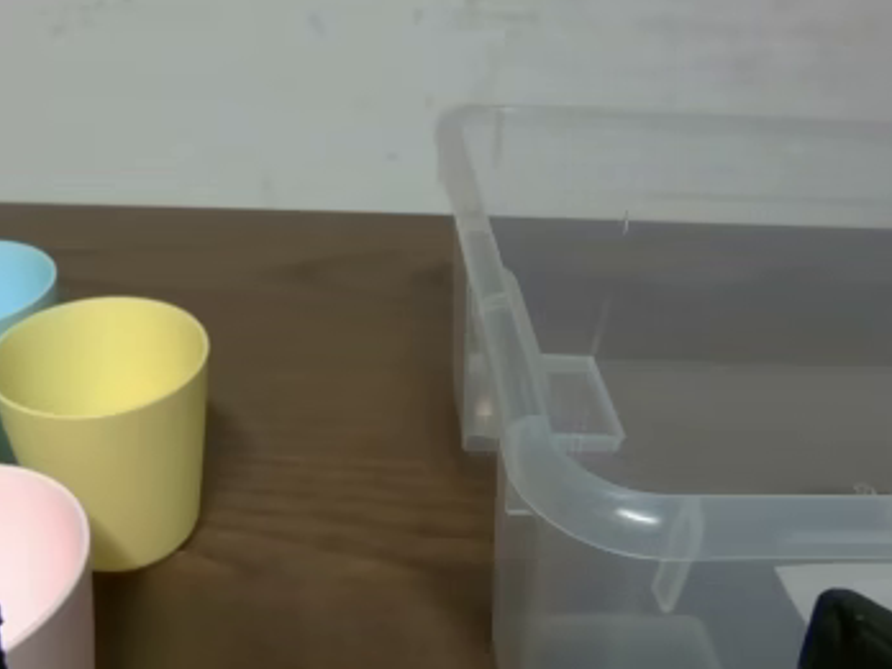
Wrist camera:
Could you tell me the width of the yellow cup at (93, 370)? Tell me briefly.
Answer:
Roughly 2.5 inches.
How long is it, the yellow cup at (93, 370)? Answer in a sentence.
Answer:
That's around 4.0 inches.
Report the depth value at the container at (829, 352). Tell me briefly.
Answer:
Looks like 17.8 inches.
